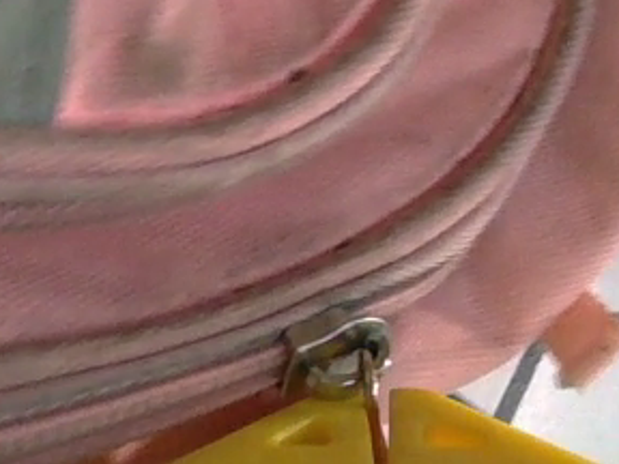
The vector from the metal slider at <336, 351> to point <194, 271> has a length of 19 millimeters.
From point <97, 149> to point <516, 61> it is 56 millimeters.
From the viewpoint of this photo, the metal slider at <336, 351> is 99 millimeters away.
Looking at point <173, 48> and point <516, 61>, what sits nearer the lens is point <173, 48>.
